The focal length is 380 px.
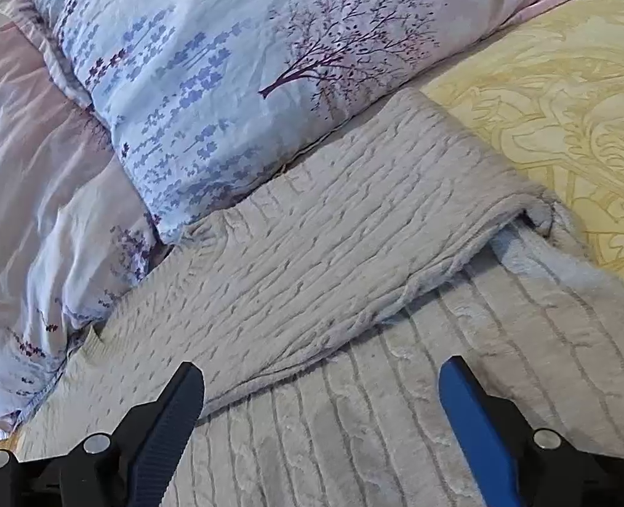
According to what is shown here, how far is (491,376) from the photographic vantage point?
109mm

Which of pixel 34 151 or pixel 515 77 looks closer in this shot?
pixel 515 77

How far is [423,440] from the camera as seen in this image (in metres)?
0.11

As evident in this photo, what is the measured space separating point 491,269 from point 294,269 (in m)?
0.10

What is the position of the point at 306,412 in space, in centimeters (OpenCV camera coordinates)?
(-0.3, 6.3, 14.2)

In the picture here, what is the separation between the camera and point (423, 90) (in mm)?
250

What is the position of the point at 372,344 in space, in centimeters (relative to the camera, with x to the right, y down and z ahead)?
(2.4, 3.6, 14.4)

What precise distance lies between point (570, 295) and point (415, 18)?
213 millimetres

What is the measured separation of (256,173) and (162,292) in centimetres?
12.5

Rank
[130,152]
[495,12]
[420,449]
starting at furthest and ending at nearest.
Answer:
[130,152]
[495,12]
[420,449]

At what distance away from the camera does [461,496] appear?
0.293 ft

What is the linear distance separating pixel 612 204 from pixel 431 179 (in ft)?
0.26

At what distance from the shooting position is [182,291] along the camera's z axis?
0.27 metres

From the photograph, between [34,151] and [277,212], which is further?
[34,151]

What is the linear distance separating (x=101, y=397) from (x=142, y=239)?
147mm

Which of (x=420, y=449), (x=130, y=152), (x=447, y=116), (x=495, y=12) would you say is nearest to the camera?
(x=420, y=449)

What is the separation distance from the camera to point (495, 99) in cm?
19.2

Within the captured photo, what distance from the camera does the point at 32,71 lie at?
27.1cm

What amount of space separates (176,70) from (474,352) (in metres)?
0.26

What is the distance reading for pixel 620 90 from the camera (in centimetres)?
13.5

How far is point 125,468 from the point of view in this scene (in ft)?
0.21

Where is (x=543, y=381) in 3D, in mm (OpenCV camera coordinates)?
(72, 39, 97)

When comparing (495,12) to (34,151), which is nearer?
(495,12)
